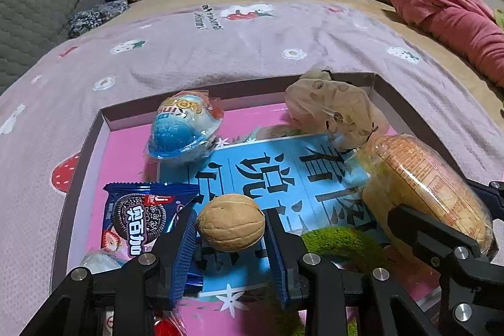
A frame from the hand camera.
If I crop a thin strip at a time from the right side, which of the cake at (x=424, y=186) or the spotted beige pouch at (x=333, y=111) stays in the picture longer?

the spotted beige pouch

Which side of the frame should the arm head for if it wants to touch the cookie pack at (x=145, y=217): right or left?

left

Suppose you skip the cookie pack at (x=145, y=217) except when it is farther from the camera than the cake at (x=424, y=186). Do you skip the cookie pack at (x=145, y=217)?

no

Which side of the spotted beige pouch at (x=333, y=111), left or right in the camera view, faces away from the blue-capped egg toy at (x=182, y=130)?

right

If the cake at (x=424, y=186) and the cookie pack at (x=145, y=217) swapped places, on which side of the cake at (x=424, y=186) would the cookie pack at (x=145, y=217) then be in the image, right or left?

right

